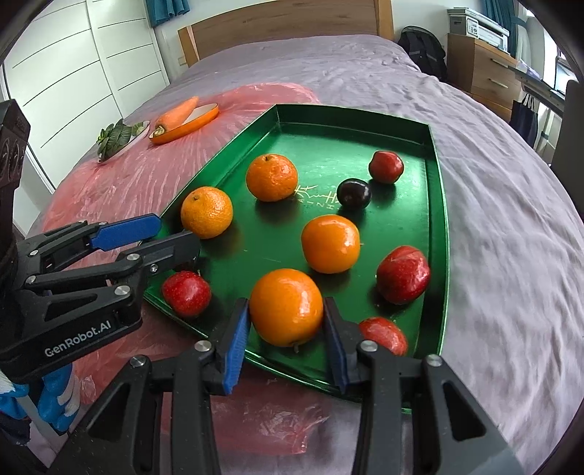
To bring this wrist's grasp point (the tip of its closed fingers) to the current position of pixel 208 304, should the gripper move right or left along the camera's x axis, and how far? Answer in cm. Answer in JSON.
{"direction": "left", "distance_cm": 5.2}

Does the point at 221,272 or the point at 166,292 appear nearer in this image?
the point at 166,292

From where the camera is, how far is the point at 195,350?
0.073 metres

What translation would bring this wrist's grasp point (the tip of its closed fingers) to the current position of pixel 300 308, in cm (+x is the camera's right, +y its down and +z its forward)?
(0.6, -0.7, -2.7)

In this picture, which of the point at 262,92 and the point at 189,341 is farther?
the point at 262,92

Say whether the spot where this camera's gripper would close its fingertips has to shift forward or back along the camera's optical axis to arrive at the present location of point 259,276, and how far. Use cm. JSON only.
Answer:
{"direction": "forward", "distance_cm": 2.5}

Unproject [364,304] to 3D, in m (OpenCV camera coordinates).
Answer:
(0.049, 0.036, 0.131)

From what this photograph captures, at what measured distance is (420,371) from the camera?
0.063 m

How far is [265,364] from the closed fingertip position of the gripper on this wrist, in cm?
4.0

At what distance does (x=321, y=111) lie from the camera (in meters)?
0.268

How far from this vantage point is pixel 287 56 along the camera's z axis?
815 mm

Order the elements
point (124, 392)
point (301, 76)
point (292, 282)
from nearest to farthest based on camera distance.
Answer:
1. point (124, 392)
2. point (292, 282)
3. point (301, 76)

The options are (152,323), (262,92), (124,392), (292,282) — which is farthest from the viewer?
(262,92)

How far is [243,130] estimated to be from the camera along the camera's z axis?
23.9 centimetres

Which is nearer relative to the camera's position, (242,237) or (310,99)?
(242,237)

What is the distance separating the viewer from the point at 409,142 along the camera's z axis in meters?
0.235

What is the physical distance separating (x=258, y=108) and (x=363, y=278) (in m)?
0.356

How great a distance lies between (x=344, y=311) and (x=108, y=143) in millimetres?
625

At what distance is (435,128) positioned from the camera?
25.3cm

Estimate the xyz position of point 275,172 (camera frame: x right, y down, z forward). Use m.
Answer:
(-0.008, -0.059, 0.176)

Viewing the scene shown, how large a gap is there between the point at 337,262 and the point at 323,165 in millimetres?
128

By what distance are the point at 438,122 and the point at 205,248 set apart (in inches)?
15.23

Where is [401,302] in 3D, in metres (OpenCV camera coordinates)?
(0.068, 0.034, 0.117)

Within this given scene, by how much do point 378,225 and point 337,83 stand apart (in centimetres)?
48.3

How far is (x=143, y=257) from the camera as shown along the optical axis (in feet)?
0.333

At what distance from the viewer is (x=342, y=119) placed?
0.265m

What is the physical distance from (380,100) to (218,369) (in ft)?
1.560
